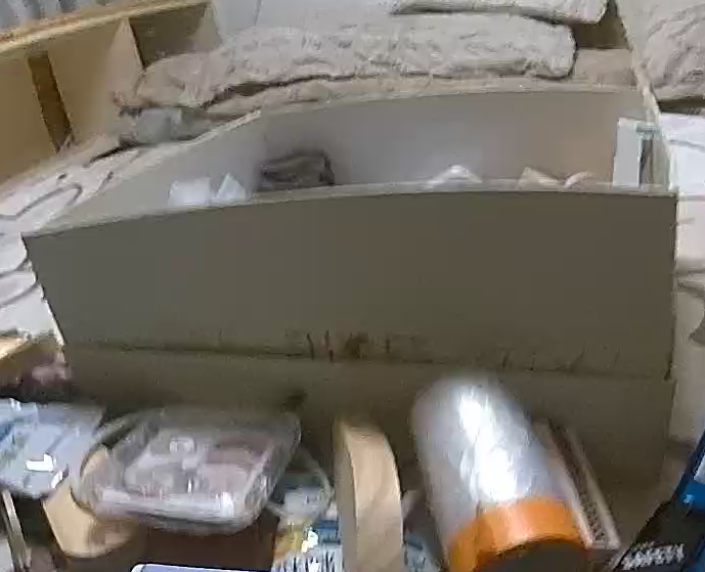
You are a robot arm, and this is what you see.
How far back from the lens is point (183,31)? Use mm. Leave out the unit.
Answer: 1507
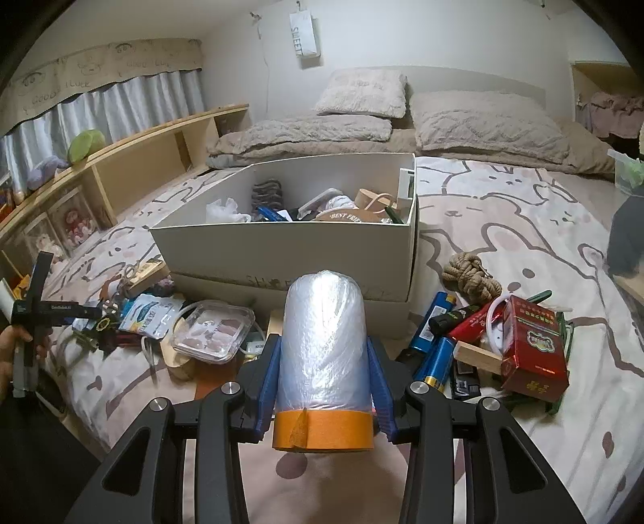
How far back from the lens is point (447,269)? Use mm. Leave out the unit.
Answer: 257
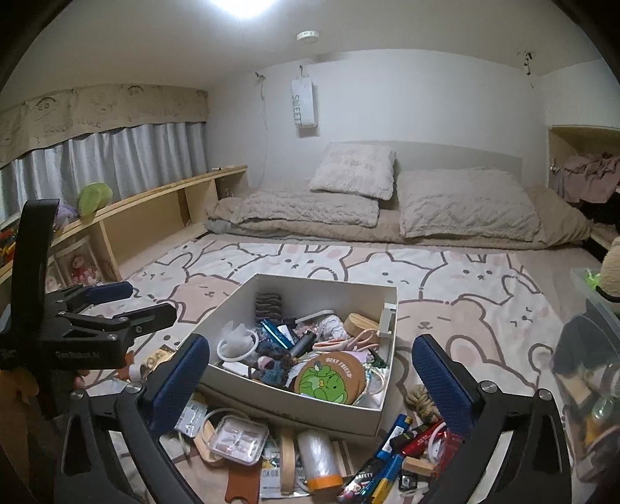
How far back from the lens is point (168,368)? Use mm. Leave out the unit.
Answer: 77
